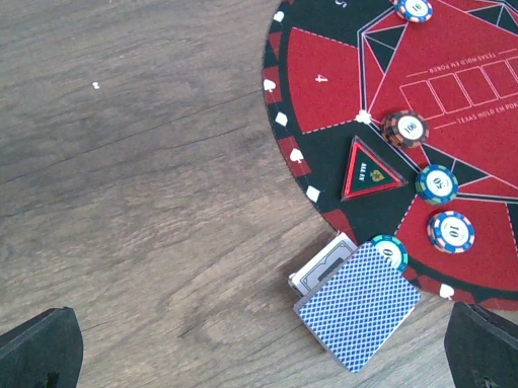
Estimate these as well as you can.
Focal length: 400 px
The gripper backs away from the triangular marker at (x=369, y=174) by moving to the left.
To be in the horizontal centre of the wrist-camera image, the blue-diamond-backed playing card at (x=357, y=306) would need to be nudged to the left.
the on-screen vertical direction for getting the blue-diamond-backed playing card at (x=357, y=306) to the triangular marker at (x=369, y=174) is up
